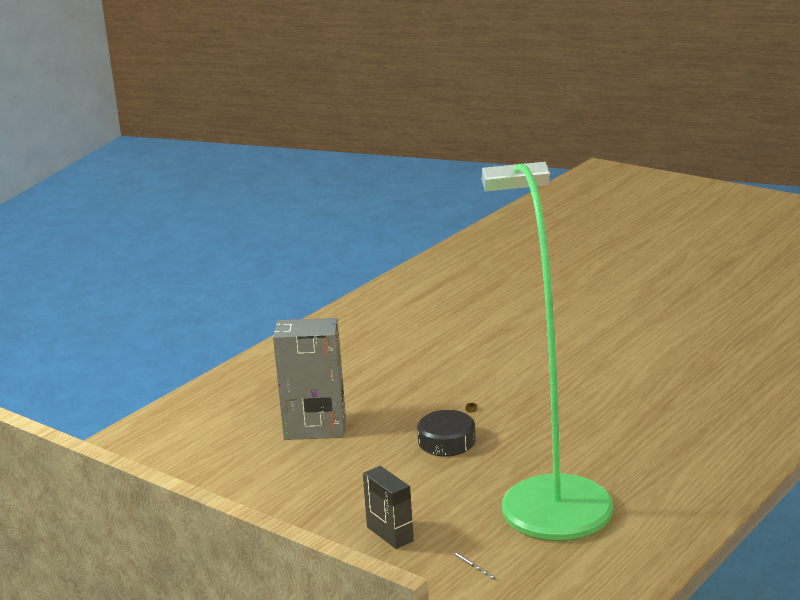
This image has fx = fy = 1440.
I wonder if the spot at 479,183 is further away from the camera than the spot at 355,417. Yep
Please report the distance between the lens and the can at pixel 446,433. The can at pixel 446,433 sits 2.1 m from the camera.
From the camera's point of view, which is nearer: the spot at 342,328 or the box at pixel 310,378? For the spot at 342,328 versus the box at pixel 310,378, closer to the camera is the box at pixel 310,378.
